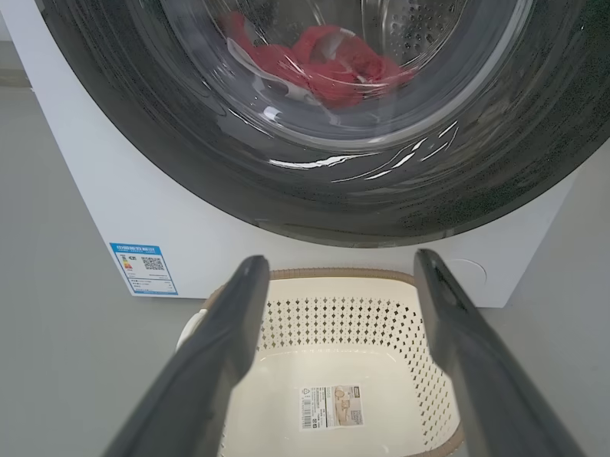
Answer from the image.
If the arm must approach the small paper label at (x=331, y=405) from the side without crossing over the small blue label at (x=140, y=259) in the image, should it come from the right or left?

right

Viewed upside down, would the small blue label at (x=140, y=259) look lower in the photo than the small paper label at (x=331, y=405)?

yes

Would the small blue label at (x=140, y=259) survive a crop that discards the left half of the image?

no

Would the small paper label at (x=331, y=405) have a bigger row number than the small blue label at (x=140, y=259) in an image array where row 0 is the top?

yes

